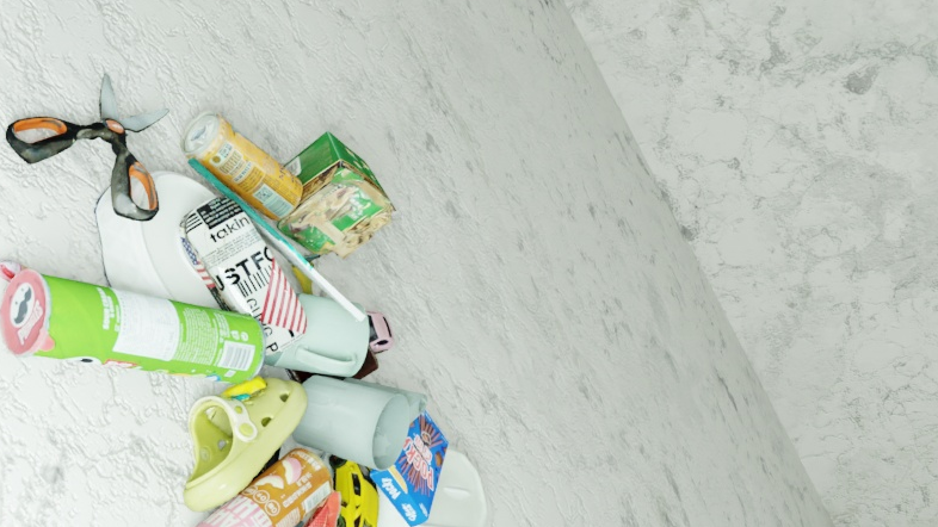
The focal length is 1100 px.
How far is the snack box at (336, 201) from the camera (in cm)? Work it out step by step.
Opposite edges: (291, 159), (363, 244)
Real size ~ 13.6 cm
Size in the image = sqrt((363 - 291)**2 + (244 - 159)**2) = 111 px
Depth = focal length * real size / size in the image = 1100 * 13.6 / 111 = 134.8 cm
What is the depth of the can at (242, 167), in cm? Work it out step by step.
Opposite edges: (188, 125), (296, 207)
Real size ~ 15.2 cm
Size in the image = sqrt((296 - 188)**2 + (207 - 125)**2) = 136 px
Depth = focal length * real size / size in the image = 1100 * 15.2 / 136 = 122.9 cm
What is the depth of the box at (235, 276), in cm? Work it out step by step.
Opposite edges: (198, 206), (290, 345)
Real size ~ 16.4 cm
Size in the image = sqrt((290 - 198)**2 + (345 - 206)**2) = 167 px
Depth = focal length * real size / size in the image = 1100 * 16.4 / 167 = 108.0 cm
